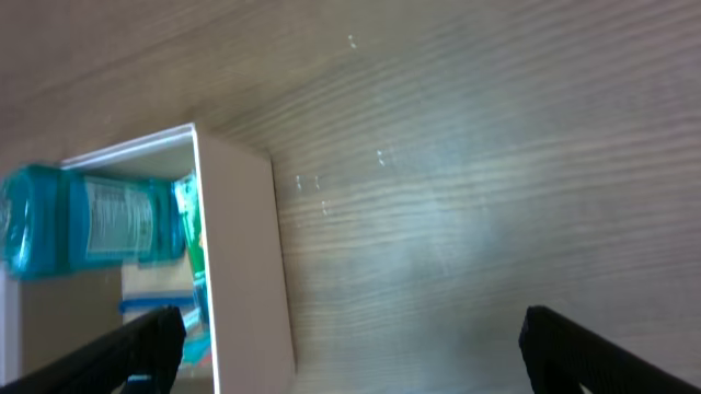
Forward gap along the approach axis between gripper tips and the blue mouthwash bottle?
14.2 centimetres.
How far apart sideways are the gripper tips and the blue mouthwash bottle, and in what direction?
Left by 18.5 centimetres.
